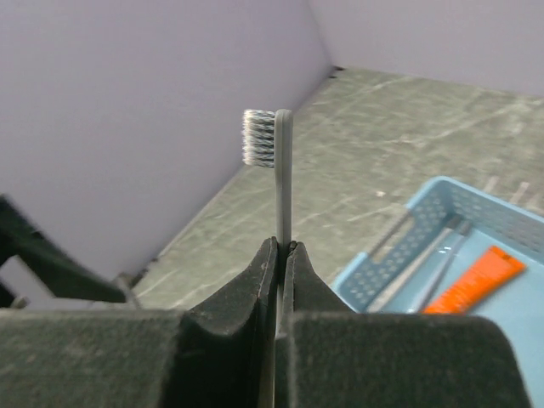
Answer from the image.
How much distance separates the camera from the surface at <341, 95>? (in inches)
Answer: 32.5 inches.
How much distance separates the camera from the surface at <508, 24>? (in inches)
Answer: 20.1 inches.
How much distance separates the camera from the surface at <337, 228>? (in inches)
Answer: 23.8 inches.
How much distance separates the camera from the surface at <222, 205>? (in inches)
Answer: 31.5 inches.
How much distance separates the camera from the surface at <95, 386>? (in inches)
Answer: 1.2 inches.
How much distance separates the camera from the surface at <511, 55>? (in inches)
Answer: 21.4 inches.
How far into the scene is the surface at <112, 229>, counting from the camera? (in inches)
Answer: 30.9 inches.
